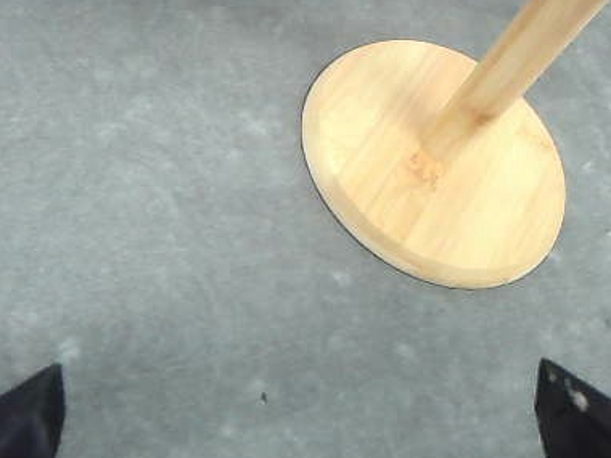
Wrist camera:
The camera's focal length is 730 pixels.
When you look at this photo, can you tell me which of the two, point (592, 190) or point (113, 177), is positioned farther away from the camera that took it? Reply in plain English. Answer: That would be point (592, 190).
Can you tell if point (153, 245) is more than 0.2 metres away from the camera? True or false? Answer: true
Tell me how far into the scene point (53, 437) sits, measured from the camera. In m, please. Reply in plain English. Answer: Roughly 0.121 metres.
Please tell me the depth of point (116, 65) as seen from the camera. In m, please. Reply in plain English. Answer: Maybe 0.360 metres.
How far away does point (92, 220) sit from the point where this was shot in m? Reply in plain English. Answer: 0.317 metres from the camera.
